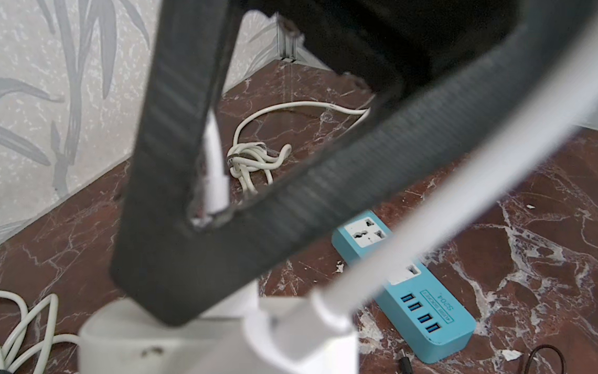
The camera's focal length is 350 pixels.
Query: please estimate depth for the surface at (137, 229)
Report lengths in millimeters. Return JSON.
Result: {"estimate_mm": 52}
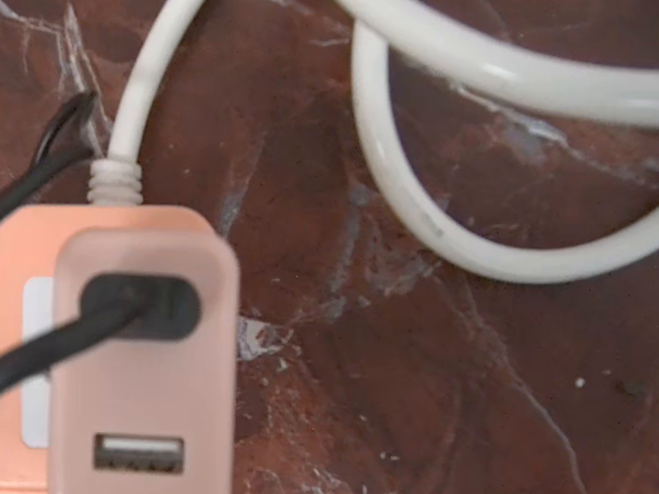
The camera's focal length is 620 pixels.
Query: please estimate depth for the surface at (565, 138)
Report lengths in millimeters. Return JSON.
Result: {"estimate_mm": 177}
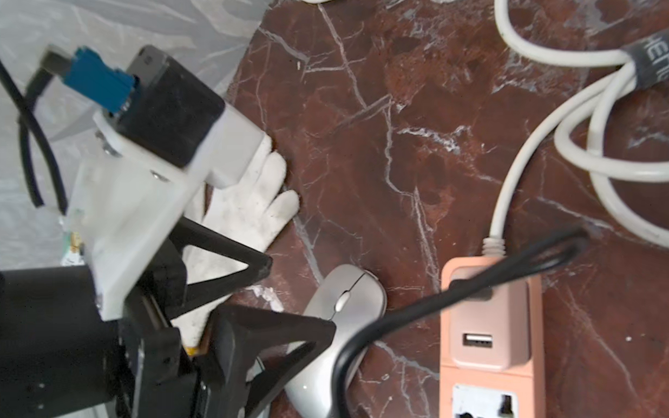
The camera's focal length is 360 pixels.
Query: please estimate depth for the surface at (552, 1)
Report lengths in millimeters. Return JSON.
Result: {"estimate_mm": 227}
